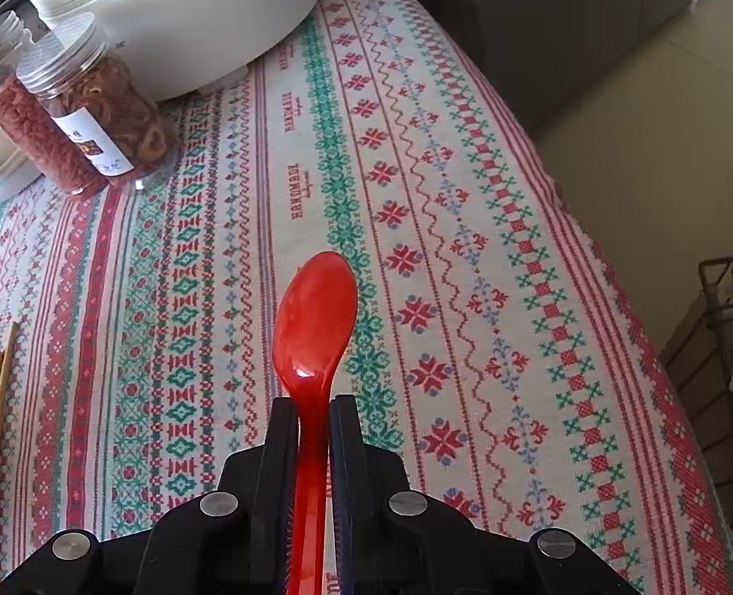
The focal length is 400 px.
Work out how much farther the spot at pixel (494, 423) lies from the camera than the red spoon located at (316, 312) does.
2.2 inches.
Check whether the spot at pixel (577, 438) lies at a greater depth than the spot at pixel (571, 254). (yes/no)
No.
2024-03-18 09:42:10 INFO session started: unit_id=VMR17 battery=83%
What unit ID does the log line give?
The unit ID in the log line is VMR17.
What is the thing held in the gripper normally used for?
Eating or stirring food
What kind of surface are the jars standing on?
They are standing on a table covered with a patterned red, green and white cloth.
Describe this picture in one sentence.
A black gripper holds a red plastic spoon over a table with a patterned cloth, with clear jars of dried food and a white object toward the back.
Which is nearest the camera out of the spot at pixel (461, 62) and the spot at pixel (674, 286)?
The spot at pixel (461, 62).
